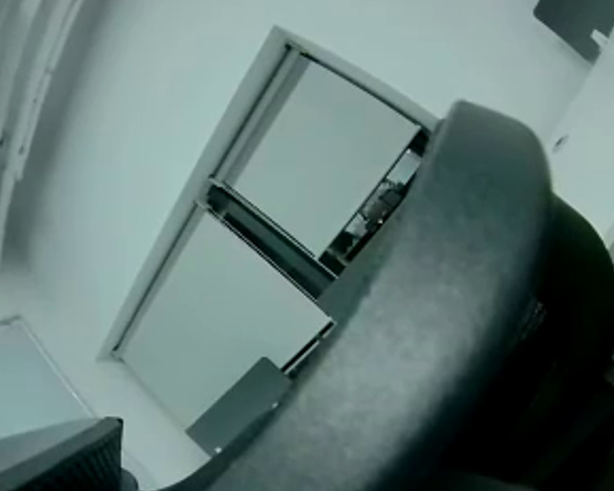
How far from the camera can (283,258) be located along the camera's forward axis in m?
1.487

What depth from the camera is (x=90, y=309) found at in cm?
164.7

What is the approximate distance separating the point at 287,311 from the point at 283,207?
469 millimetres

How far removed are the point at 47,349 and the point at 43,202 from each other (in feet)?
3.283

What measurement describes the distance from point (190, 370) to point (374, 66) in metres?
1.706

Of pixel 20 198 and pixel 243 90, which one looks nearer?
pixel 243 90

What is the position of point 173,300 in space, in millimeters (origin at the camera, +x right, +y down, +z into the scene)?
(-716, 303, 1624)

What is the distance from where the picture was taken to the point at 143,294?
5.422 ft

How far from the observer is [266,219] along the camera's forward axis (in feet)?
4.812

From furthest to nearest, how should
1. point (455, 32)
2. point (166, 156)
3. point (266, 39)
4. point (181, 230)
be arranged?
point (181, 230) → point (166, 156) → point (266, 39) → point (455, 32)

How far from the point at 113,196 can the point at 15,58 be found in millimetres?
875

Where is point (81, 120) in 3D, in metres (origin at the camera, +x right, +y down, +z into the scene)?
(-1.198, -0.742, 1.435)

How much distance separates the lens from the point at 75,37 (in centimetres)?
135.7

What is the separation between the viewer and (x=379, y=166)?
4.345 ft

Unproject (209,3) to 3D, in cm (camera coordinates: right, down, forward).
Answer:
(-34.1, -104.7, 116.8)

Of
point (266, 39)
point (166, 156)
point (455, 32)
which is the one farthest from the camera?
point (166, 156)

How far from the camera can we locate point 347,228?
139.4cm

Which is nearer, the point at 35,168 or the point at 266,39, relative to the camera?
the point at 266,39

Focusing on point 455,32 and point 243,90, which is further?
point 243,90

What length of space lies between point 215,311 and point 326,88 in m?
1.153

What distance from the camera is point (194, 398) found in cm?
169.7

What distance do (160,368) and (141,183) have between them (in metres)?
1.130

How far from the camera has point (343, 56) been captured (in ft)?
3.602
